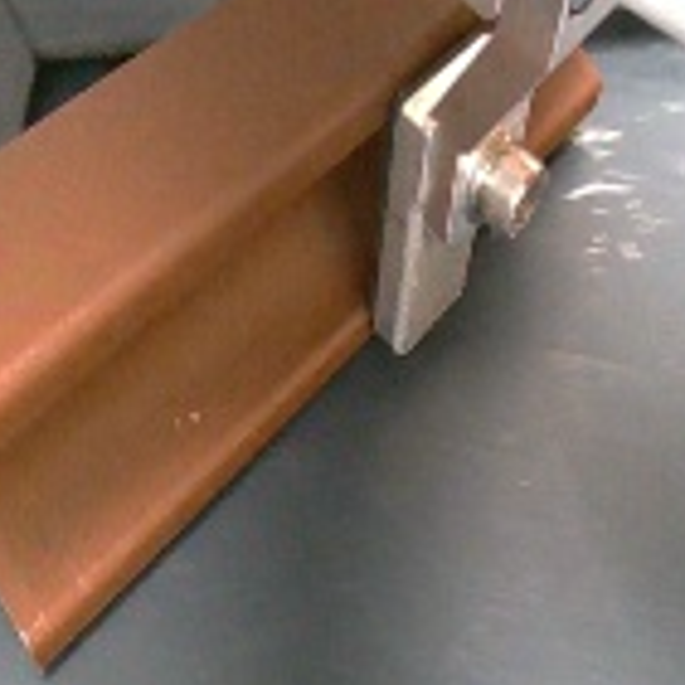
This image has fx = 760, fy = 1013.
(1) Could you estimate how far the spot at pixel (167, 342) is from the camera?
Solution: 122mm
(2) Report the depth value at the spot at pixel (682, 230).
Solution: 170mm
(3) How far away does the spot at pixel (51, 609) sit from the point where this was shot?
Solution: 115mm
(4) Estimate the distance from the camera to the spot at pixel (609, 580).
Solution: 125mm
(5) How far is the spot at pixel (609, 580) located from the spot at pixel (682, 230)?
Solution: 72mm
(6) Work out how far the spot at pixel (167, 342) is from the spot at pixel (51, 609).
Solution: 36mm
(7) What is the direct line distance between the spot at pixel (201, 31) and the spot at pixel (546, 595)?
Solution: 90mm
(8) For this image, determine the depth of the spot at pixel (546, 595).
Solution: 124mm
